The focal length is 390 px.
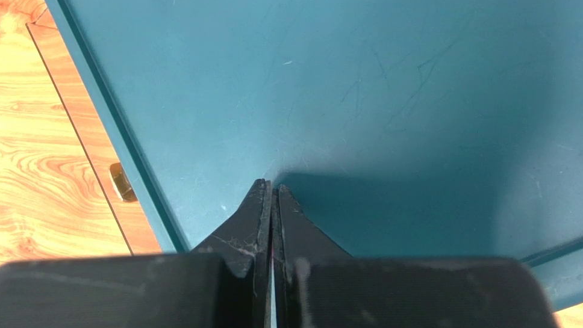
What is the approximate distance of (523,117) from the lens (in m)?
0.117

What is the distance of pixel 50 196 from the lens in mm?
444

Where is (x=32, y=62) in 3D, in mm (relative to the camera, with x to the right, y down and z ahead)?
(-304, -120, 439)

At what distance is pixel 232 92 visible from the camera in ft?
0.513

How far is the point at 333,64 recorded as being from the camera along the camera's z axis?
13.9 cm

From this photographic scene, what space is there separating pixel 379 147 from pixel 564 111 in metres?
0.054

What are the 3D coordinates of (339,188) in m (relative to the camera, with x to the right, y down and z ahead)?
(0.017, 0.009, 0.142)

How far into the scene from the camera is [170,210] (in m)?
0.174

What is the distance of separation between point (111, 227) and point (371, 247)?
35.0cm

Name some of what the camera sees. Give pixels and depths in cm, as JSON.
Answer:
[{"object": "teal drawer box", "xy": [408, 66], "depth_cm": 12.9}]

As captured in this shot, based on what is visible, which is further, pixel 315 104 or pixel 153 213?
pixel 153 213

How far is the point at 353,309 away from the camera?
0.105 ft

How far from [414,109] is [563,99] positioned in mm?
41

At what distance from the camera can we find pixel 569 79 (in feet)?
0.367

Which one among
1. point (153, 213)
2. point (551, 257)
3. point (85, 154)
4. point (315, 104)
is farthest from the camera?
point (85, 154)

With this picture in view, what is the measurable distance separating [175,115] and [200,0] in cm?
5.0

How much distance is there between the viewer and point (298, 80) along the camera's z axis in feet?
0.474

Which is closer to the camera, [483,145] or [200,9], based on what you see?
[483,145]
